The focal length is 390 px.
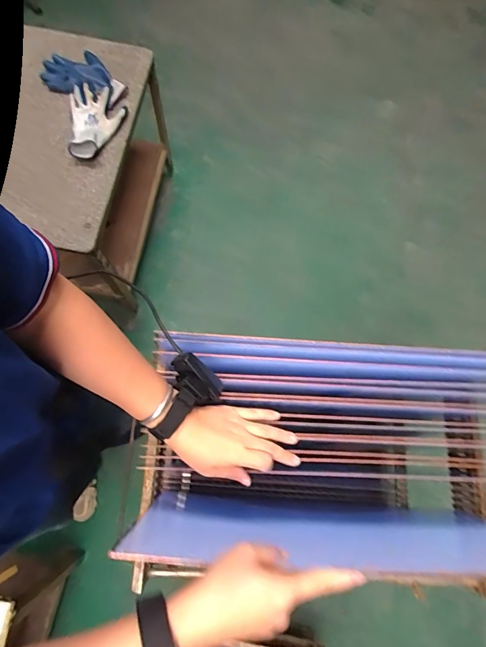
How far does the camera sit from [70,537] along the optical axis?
121.2cm

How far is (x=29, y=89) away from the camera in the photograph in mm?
941

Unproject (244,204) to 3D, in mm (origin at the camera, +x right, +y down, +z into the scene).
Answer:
(7, -480, 1553)

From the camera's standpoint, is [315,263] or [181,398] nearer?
[181,398]

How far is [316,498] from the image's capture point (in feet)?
2.93

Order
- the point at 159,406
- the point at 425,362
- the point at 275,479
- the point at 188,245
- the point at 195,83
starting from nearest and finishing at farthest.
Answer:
1. the point at 159,406
2. the point at 425,362
3. the point at 275,479
4. the point at 188,245
5. the point at 195,83

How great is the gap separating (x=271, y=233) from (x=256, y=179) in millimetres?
237

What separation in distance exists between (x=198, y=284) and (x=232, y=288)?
131 mm

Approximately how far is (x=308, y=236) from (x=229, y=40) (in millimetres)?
949

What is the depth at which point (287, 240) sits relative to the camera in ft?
5.08

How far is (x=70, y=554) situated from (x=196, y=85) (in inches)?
70.84

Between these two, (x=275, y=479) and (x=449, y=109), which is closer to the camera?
(x=275, y=479)

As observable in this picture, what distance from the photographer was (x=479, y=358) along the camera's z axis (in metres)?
0.57

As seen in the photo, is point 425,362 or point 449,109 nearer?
point 425,362

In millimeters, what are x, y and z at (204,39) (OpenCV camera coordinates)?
(-163, -1219, 1658)

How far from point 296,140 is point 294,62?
1.180 feet

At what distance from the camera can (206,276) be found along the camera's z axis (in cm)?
146.3

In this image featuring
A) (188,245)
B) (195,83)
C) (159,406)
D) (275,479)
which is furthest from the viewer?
(195,83)

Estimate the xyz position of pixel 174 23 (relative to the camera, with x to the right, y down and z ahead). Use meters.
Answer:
(-0.288, -1.266, 1.634)

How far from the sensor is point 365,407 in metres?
0.55

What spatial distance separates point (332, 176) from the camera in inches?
62.11

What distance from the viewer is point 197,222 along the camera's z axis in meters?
1.50

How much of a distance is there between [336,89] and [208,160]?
29.62 inches
